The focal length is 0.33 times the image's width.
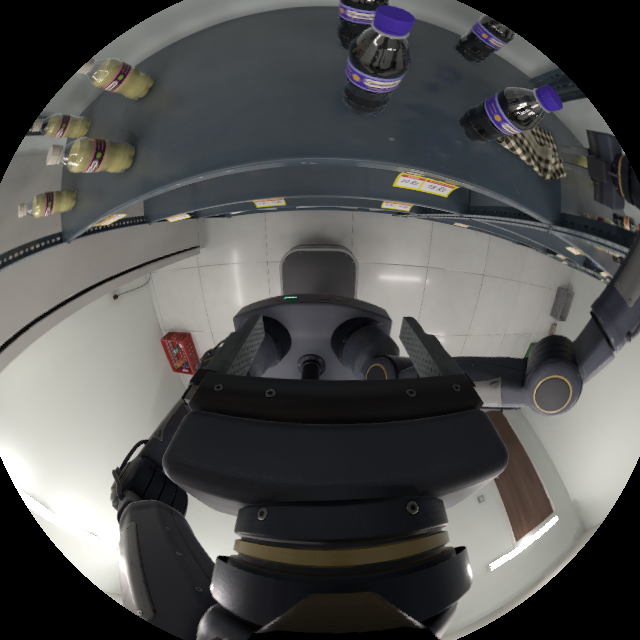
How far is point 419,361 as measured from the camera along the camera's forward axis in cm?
12.4

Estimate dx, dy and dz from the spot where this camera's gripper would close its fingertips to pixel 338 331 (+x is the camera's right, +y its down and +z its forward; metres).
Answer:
(0.040, 0.026, 0.400)

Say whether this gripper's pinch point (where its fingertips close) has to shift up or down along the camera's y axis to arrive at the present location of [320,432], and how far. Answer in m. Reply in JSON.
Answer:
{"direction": "down", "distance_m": 0.027}

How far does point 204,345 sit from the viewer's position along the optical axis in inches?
70.99

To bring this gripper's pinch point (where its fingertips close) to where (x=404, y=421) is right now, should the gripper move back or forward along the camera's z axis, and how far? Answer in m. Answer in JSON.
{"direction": "back", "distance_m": 0.106}

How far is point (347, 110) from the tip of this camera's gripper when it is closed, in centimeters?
27.6

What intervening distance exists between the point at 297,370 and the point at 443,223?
146.1 centimetres

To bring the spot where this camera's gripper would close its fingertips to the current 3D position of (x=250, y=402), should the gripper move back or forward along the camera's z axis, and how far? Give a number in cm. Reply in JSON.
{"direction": "back", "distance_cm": 9.9}

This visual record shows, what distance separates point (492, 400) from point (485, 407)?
0.050 meters

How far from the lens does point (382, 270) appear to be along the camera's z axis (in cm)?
145.4

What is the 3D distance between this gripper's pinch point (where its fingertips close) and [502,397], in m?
0.268

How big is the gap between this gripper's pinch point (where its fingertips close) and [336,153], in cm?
21.6

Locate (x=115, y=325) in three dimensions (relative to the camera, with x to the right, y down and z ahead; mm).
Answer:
(-1665, 45, 1127)

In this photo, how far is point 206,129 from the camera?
0.581 ft

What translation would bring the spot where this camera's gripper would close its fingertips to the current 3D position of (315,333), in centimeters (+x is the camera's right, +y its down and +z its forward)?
(-2.3, 3.3, 42.5)

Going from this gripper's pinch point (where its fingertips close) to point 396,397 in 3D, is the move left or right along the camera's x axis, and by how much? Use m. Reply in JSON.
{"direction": "right", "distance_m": 0.017}

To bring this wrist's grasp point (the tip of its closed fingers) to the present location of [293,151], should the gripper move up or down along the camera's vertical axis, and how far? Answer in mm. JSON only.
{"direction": "up", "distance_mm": 216}

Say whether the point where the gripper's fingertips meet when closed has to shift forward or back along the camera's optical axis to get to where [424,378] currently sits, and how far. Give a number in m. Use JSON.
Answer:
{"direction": "back", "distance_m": 0.089}

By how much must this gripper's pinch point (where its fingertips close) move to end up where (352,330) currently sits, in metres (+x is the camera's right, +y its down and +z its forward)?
(0.073, 0.022, 0.366)

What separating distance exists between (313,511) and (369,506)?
0.036ft
